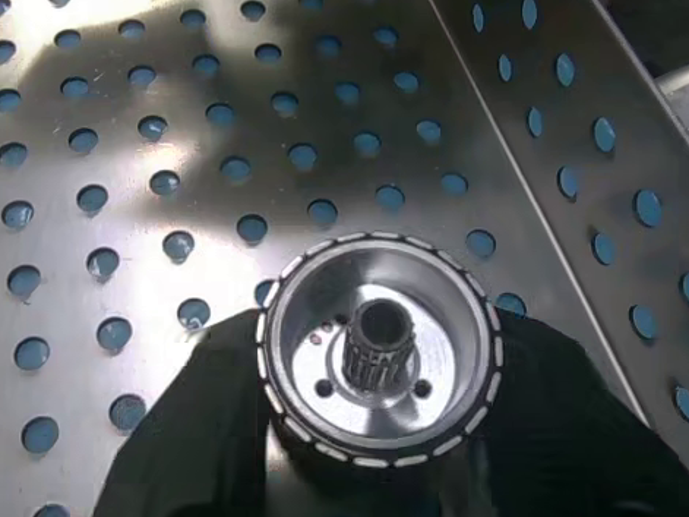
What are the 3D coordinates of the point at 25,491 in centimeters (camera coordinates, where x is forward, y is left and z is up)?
(9.3, 5.4, -4.0)

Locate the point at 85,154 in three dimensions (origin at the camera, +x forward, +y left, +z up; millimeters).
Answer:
(121, 56, 22)

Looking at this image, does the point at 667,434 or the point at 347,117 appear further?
the point at 347,117

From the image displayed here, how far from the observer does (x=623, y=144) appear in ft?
0.36

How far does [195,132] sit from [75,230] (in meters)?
0.03

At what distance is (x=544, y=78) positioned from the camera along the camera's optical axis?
123 mm

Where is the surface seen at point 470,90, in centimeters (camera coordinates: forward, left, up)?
(14.2, -3.0, 4.0)

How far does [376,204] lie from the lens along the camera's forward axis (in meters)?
0.12

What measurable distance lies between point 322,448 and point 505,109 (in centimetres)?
8.9

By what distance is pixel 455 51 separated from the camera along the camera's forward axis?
0.15m

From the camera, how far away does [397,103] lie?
0.14 metres

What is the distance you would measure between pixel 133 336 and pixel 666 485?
0.281 ft

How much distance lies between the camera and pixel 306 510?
95mm

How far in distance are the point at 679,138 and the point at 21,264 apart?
0.12 meters

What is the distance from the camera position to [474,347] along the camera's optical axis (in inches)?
3.53

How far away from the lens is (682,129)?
0.10m

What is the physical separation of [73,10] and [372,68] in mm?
74

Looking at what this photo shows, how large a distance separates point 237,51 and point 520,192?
7.3cm

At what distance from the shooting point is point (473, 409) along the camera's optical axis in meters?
0.08

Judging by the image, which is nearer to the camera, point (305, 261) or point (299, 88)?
point (305, 261)
